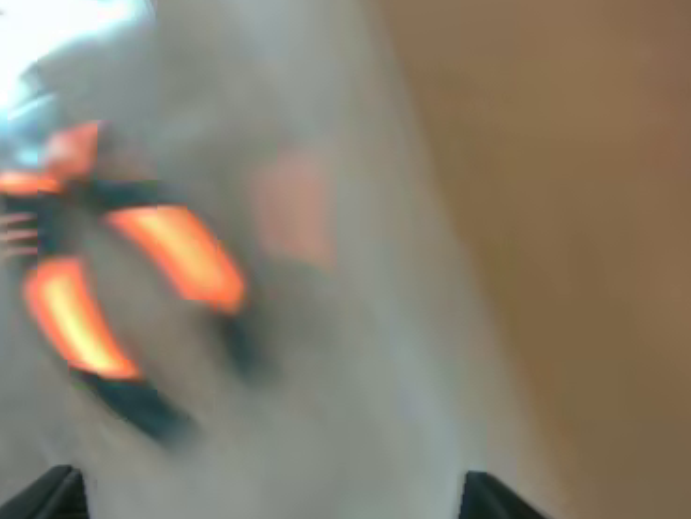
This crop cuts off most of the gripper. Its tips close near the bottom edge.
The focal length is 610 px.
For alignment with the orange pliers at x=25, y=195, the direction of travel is left.
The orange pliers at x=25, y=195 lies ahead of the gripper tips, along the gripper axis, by 11.3 centimeters.
